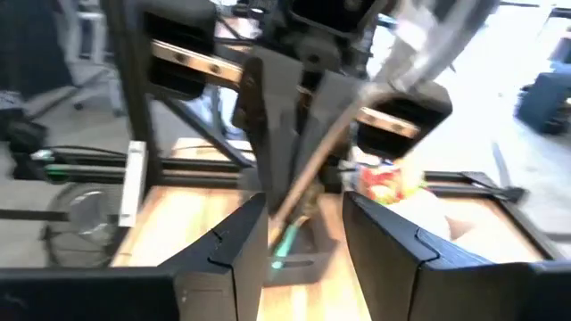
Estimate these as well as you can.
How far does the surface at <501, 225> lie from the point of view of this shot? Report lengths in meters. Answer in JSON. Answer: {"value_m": 0.565}
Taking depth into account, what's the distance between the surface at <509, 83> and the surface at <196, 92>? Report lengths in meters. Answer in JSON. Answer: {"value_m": 4.606}
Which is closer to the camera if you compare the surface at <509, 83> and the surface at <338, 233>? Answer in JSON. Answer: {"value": "surface at <338, 233>"}
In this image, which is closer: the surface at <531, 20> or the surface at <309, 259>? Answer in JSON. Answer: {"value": "surface at <309, 259>"}
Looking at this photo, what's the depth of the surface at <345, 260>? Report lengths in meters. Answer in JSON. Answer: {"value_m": 0.475}
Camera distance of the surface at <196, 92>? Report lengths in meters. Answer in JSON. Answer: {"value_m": 0.188}
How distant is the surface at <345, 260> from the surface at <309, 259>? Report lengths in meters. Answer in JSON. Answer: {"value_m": 0.110}
